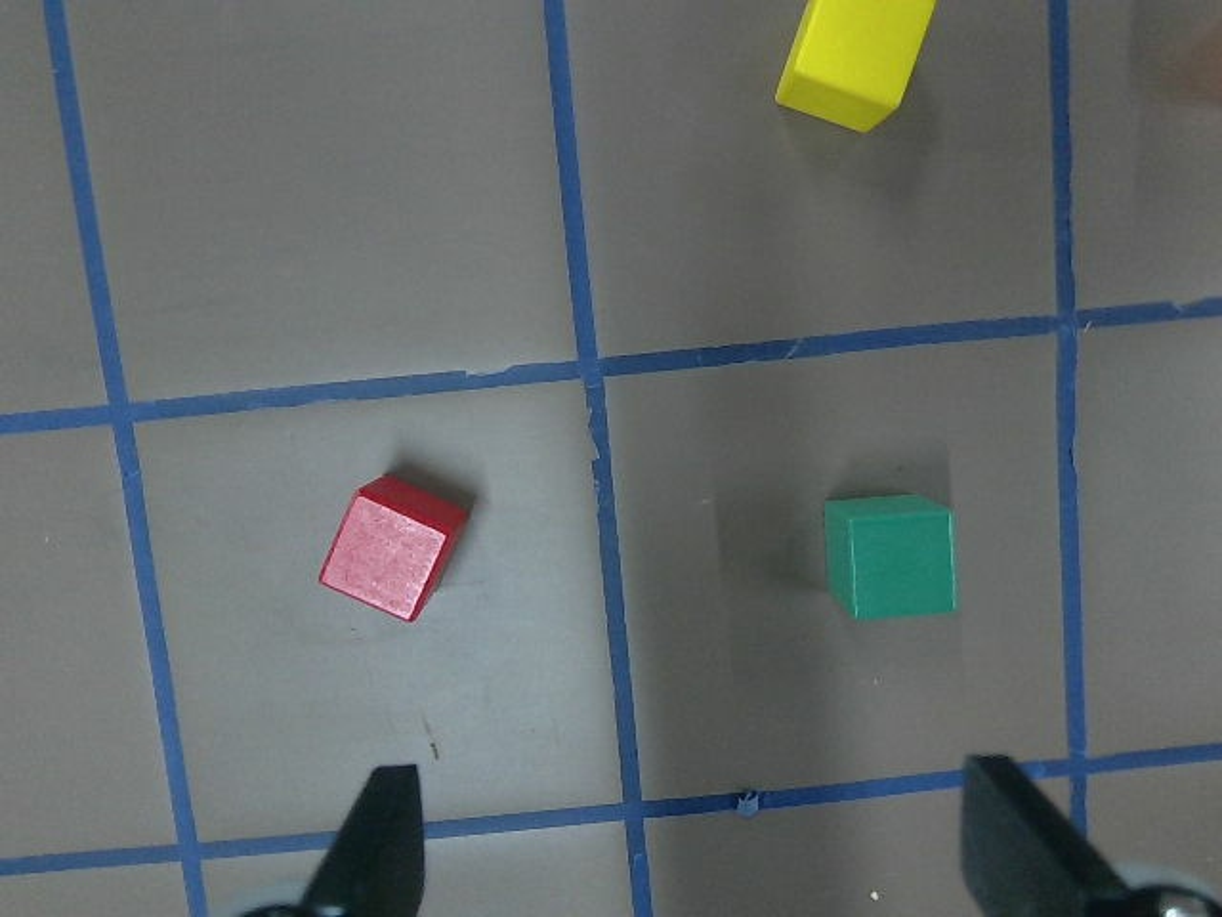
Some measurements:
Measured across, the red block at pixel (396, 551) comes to 5.1 cm.
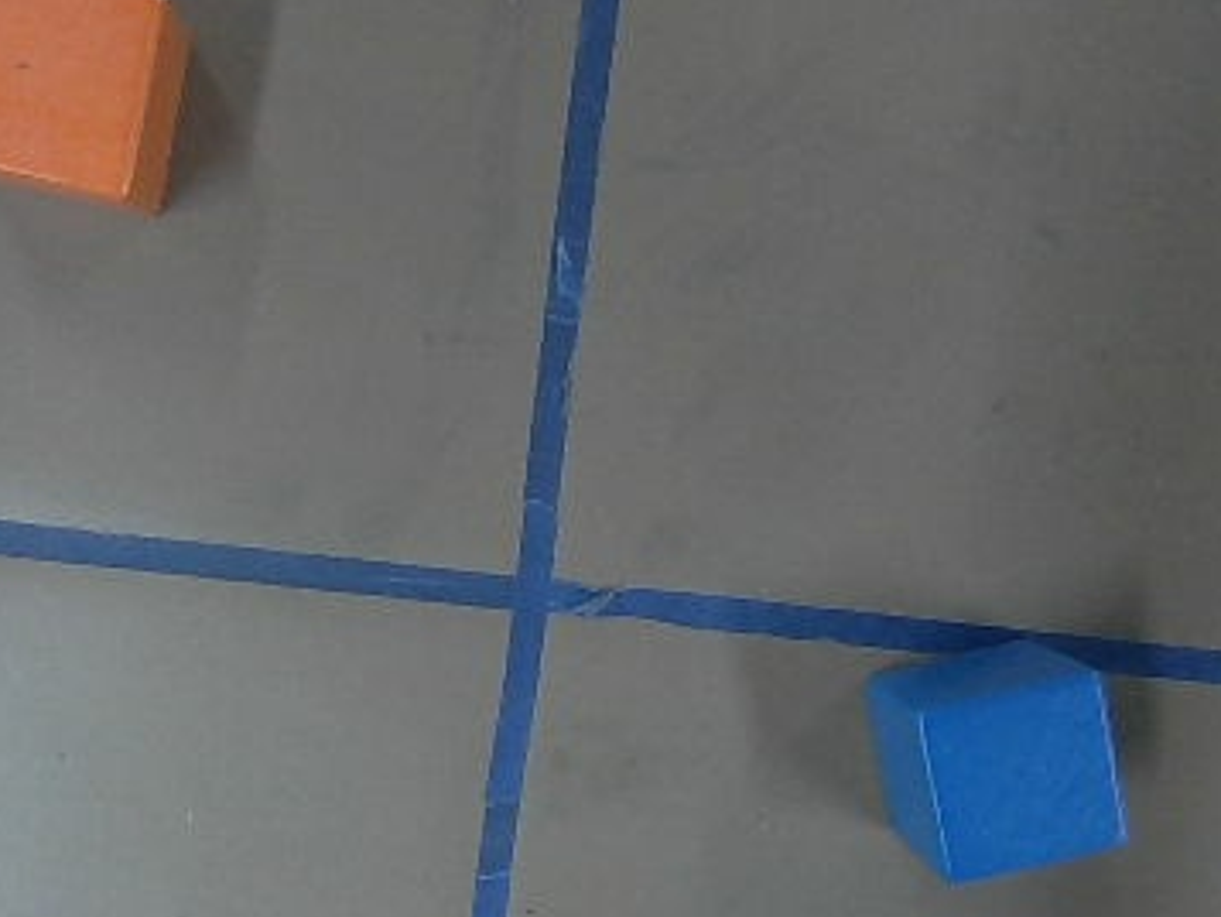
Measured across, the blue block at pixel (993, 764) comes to 6.6 cm.
